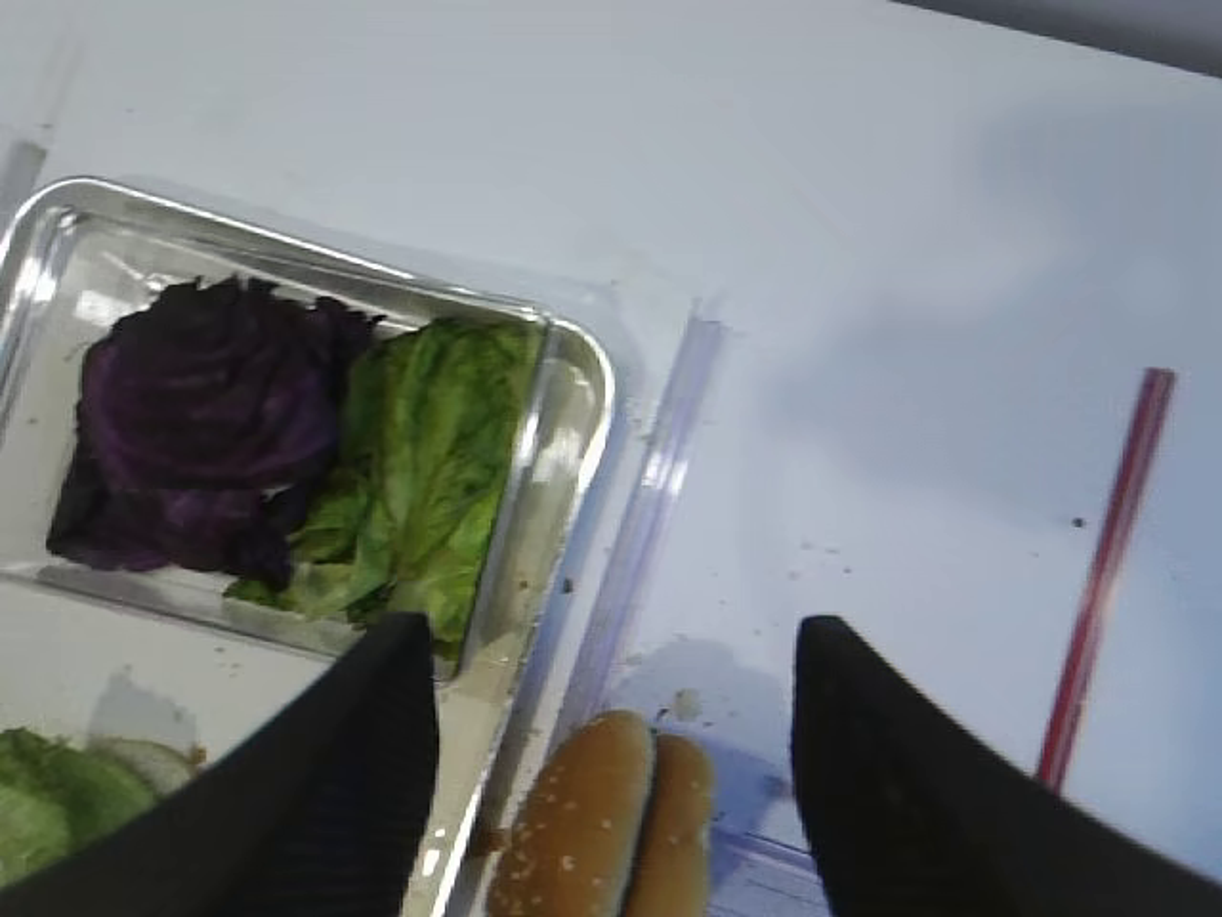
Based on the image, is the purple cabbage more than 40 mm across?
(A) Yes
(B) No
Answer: A
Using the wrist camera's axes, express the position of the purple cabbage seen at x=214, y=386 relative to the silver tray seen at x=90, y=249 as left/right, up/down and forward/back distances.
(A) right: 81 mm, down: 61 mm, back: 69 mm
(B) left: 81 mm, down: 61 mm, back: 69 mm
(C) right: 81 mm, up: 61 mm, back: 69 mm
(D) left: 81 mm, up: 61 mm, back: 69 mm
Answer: A
